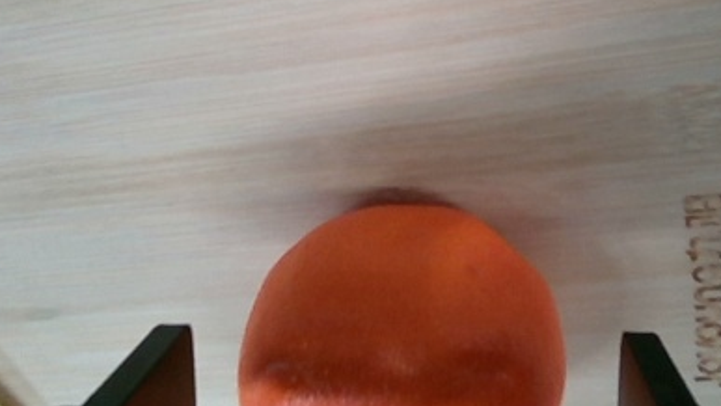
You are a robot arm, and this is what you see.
From fingertips to the orange at (403, 362), what's the distance in inches?
Answer:
Approx. 1.1 inches
